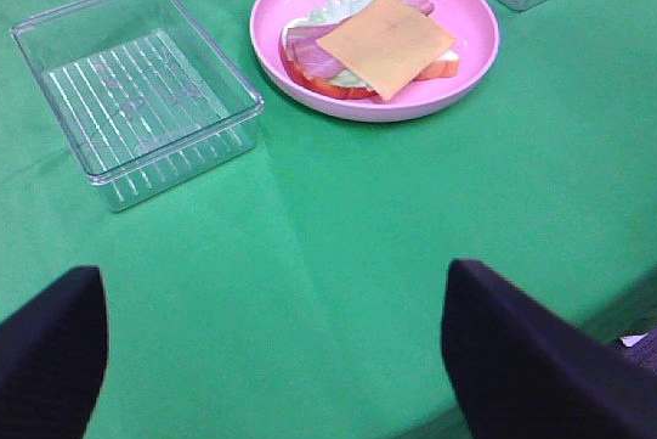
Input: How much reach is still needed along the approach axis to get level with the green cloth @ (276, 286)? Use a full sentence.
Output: In the gripper's forward direction, the gap from the tips to the green cloth measures 23.3 cm.
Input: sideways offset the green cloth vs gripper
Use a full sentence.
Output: The left/right displacement of the green cloth relative to the tool tip is 0.6 cm right.
